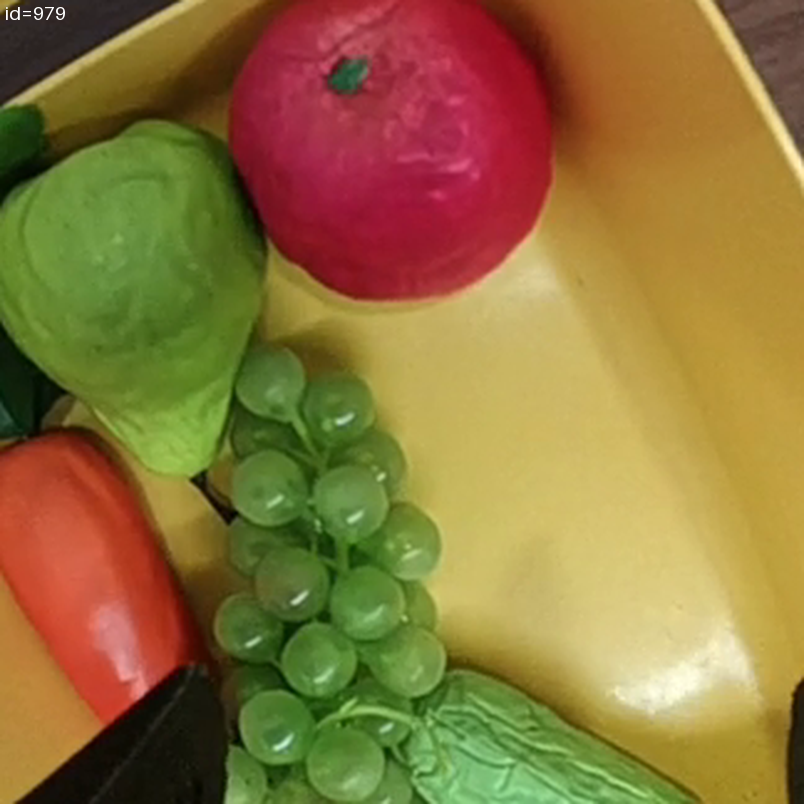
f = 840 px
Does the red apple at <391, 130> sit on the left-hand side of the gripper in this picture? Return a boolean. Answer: True
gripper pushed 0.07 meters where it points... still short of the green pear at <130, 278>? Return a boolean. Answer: True
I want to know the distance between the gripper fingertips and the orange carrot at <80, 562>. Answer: 0.142 meters
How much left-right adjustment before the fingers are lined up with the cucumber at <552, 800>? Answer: Right: 0.012 meters
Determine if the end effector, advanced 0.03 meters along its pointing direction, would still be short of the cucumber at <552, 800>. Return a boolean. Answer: True
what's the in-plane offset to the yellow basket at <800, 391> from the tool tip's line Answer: Right: 0.052 meters and up: 0.011 meters
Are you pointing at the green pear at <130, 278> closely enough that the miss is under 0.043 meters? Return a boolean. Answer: False
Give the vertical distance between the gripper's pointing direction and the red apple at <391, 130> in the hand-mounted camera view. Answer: Up: 0.049 meters
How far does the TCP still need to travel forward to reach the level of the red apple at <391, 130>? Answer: 0.093 meters
